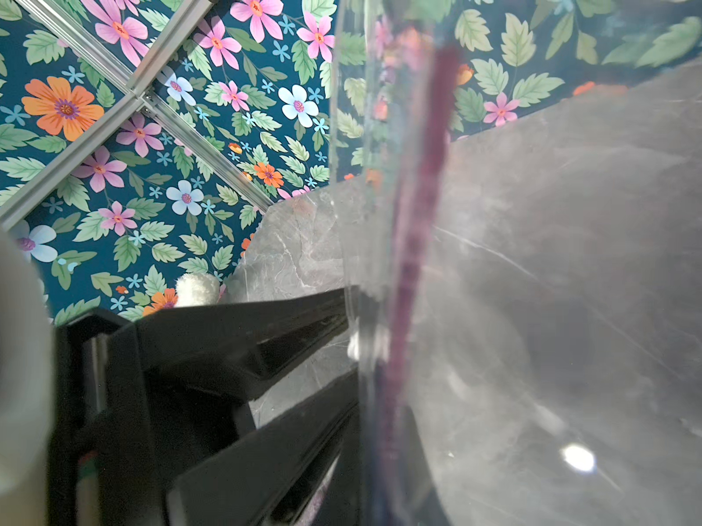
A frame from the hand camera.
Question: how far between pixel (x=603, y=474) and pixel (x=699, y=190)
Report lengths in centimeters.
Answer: 26.8 centimeters

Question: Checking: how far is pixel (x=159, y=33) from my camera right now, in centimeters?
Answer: 61.0 centimeters

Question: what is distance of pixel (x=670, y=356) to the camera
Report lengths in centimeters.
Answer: 22.2 centimeters

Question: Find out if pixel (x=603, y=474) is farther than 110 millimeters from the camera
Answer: yep

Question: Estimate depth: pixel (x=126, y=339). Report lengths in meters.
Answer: 0.099 meters

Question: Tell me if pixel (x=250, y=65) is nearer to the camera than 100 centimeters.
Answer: yep

